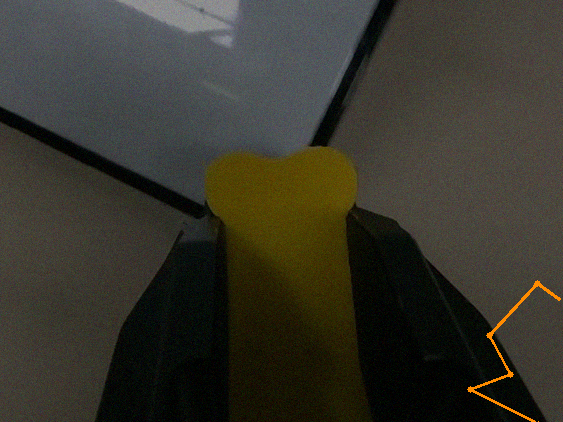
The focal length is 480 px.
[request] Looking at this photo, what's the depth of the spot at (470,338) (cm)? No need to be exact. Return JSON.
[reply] {"result_cm": 7}
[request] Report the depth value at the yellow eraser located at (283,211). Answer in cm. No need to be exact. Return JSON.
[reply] {"result_cm": 10}
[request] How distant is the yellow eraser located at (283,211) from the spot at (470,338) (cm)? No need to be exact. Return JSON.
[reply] {"result_cm": 4}
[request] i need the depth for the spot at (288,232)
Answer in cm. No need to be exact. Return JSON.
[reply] {"result_cm": 9}
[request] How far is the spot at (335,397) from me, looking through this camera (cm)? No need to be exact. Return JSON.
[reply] {"result_cm": 9}
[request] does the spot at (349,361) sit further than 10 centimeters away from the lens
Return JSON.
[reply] {"result": false}
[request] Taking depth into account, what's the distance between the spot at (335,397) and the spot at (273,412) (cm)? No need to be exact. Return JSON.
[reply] {"result_cm": 1}
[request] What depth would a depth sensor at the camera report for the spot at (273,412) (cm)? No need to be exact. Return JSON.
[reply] {"result_cm": 8}
